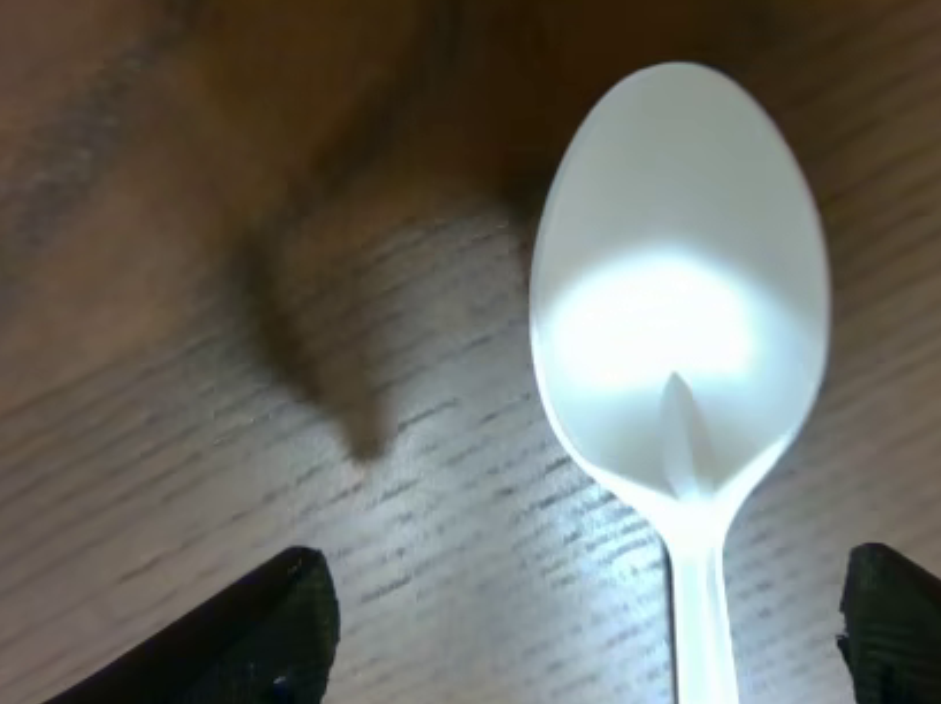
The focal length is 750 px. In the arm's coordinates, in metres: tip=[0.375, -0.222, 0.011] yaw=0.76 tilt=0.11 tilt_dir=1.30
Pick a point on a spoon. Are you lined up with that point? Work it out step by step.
Spoon: pixel (682, 251)
Going straight down, the gripper lands at: (562, 508)
Offset right in the picture ≈ 0.014 m
Offset up in the picture ≈ 0.043 m
Picture right, in the arm's axes = (cos(yaw), sin(yaw)) = (cos(0.76), sin(0.76)) = (0.725, 0.689)
Picture up, in the arm's axes = (-sin(yaw), cos(yaw)) = (-0.689, 0.725)
Move = offset right × picture right + offset up × picture up = 0.014 × (0.725, 0.689) + 0.043 × (-0.689, 0.725) = (-0.019, 0.041) m
Goal = tip + move = (0.375, -0.222) + (-0.019, 0.041) = (0.356, -0.181) m
Length of the move = √((-0.019)² + 0.041²) = 0.045 m
Lined up (within 0.02 m)? 0.045 ≥ 0.02, so no
